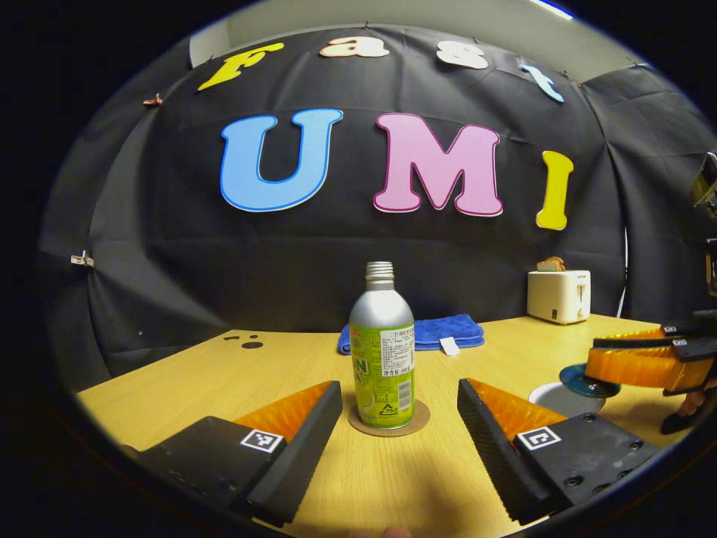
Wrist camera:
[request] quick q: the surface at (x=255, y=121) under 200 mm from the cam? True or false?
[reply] False.
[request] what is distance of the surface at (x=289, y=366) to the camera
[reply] About 324 mm.
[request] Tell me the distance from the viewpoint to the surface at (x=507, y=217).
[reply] About 446 mm.
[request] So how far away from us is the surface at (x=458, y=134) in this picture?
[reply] About 413 mm.
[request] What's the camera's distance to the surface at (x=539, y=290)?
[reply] About 453 mm.
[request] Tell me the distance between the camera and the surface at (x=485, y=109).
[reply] About 406 mm.
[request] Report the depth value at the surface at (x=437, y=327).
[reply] About 434 mm.
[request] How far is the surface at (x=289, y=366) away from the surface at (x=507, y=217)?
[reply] About 534 mm.
